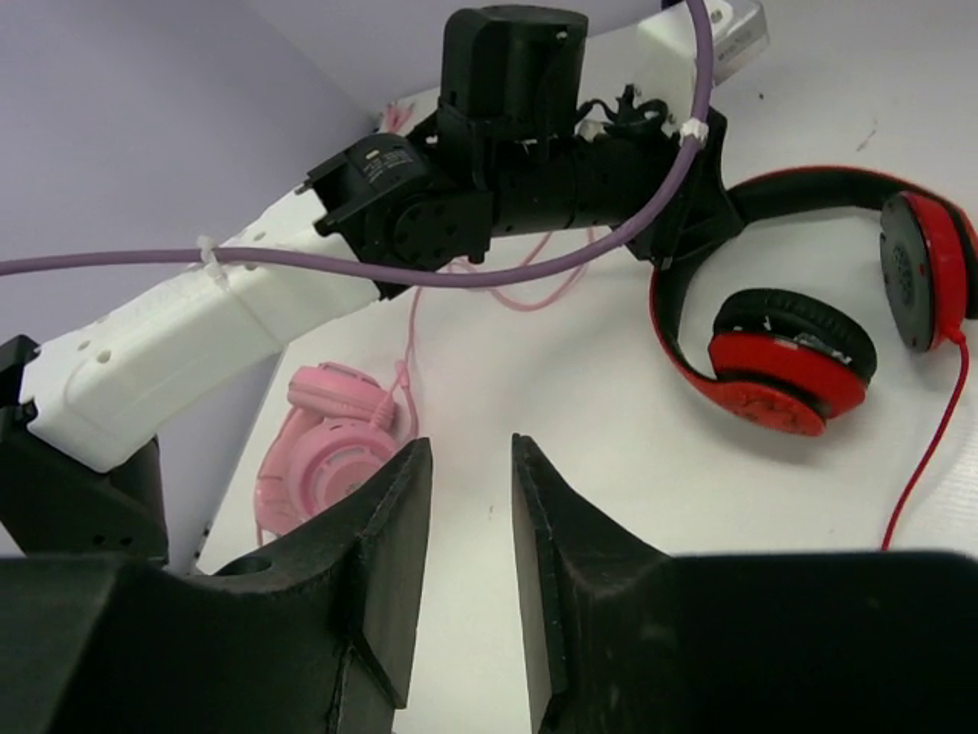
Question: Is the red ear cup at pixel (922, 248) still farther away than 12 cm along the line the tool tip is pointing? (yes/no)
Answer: Yes.

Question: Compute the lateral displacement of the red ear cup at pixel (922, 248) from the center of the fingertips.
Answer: 21.4 cm right.

